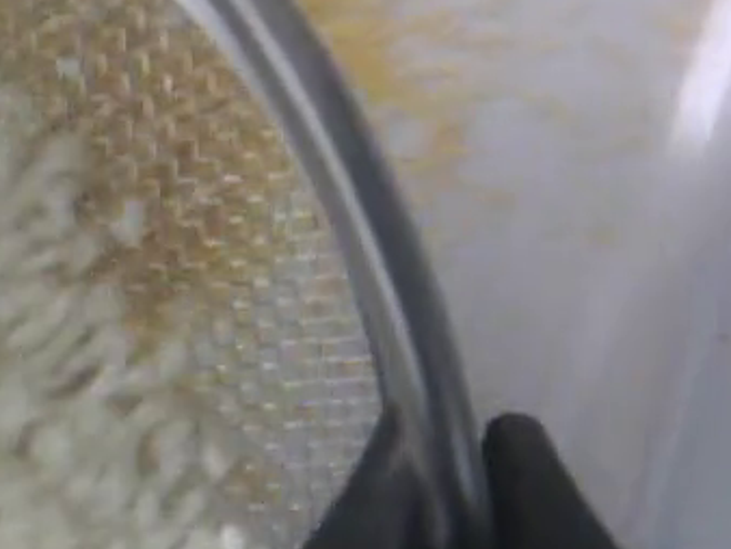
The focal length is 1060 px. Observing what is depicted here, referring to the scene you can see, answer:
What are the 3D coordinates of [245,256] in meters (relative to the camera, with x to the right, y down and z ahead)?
(-0.015, -0.002, 0.132)

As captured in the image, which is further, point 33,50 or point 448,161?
point 448,161

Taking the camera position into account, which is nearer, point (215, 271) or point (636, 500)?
point (215, 271)

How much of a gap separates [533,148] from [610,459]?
0.061m

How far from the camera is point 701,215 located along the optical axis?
0.194m

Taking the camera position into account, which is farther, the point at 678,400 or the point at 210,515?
the point at 678,400

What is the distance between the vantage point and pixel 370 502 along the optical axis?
10.0cm

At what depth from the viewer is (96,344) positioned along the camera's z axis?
136 mm

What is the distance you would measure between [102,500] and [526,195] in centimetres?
9.7

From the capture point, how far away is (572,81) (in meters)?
0.194

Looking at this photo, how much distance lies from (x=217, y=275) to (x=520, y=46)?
8.7 cm

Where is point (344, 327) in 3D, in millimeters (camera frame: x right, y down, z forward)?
(-2, 6, 129)

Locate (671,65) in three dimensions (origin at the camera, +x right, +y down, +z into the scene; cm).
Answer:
(5.7, -3.9, 19.3)

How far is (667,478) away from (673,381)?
1.8 centimetres

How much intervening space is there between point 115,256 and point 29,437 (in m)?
0.025

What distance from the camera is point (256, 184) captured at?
130mm

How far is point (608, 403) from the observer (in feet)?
0.651

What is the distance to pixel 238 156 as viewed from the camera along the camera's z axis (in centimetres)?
13.0

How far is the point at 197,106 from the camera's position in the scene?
130 millimetres

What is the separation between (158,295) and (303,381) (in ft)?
0.070

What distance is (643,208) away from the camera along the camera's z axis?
195 mm
